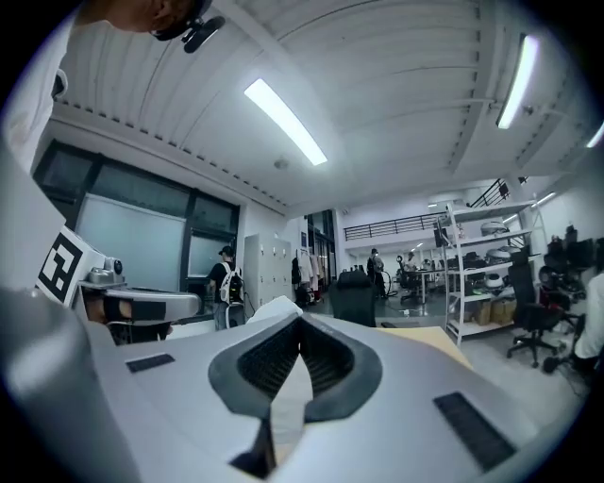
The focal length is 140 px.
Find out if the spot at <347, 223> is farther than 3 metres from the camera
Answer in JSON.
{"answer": true}
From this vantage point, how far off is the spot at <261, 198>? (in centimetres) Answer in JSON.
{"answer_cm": 286.6}
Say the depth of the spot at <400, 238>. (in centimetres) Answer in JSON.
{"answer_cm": 397.5}
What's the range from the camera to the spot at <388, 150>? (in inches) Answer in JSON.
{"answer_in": 67.1}
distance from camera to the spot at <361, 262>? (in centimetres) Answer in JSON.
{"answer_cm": 478.7}
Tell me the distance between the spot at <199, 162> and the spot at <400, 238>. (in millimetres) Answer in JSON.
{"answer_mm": 5297}
